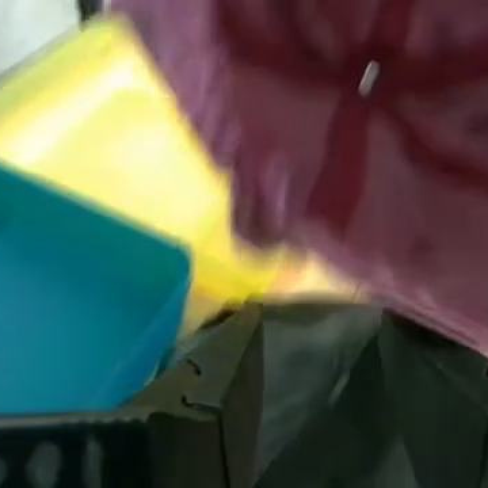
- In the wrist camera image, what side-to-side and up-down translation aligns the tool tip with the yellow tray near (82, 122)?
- 20.0 centimeters to the left and 2.7 centimeters up.
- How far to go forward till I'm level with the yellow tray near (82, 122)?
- 31.6 centimeters or so.
